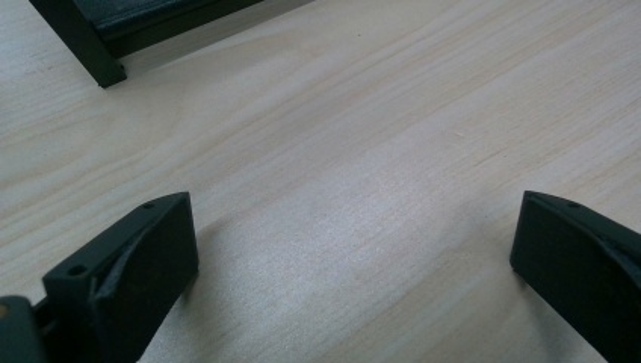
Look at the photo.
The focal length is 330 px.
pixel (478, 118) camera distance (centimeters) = 16.5
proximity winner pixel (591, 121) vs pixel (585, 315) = pixel (585, 315)
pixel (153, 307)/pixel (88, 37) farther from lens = pixel (88, 37)
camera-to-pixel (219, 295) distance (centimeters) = 12.8
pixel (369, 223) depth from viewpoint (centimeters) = 14.1
